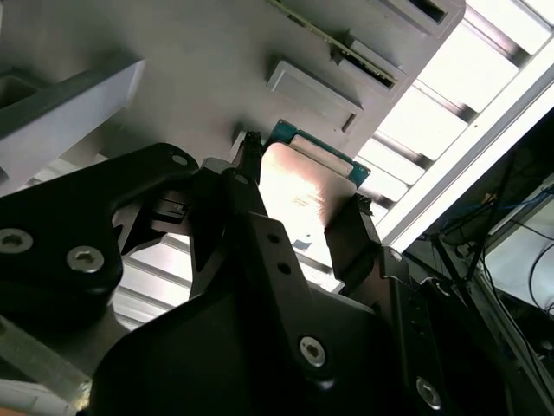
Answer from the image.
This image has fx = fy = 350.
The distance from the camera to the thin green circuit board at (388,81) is 0.18 metres.
